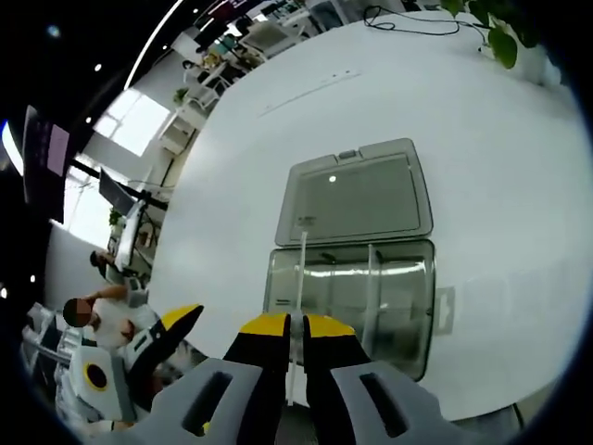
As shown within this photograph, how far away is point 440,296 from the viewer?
10.8cm

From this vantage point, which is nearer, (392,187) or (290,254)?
(392,187)

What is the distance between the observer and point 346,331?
0.281ft

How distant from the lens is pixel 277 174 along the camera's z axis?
31.9 centimetres

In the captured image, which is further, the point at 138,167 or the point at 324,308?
the point at 138,167

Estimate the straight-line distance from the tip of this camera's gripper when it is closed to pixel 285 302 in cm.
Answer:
8.9

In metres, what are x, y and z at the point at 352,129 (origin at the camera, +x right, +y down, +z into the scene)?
(0.084, -0.147, 0.263)

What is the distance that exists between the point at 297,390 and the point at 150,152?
202.18 inches

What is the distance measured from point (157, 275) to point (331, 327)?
0.637m

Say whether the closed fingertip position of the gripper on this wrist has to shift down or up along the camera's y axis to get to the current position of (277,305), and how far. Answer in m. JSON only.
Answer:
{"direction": "down", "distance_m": 0.024}

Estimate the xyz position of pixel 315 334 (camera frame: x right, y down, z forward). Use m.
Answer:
(0.009, 0.053, 0.085)

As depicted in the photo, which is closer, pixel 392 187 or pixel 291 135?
pixel 392 187

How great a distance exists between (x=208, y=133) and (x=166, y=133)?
3.902 m

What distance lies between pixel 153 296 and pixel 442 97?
0.880m

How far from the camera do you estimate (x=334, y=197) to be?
210 millimetres

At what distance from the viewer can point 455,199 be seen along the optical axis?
0.154 m

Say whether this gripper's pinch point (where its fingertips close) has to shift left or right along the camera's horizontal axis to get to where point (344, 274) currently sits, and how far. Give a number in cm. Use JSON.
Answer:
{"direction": "right", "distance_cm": 4.6}

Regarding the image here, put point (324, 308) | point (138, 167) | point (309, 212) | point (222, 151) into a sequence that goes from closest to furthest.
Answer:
1. point (324, 308)
2. point (309, 212)
3. point (222, 151)
4. point (138, 167)

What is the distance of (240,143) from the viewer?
447mm

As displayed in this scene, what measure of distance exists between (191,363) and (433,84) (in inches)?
51.60

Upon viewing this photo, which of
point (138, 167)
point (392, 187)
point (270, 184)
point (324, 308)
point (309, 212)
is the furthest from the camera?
point (138, 167)

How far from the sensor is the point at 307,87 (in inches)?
15.12

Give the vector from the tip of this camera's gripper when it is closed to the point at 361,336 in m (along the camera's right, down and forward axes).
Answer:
(0.060, 0.047, 0.039)

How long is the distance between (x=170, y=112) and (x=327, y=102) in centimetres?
541.9

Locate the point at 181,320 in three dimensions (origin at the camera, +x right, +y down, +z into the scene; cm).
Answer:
(-11.2, 9.1, 14.9)

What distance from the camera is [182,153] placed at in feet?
12.060

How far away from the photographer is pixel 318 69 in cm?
39.7
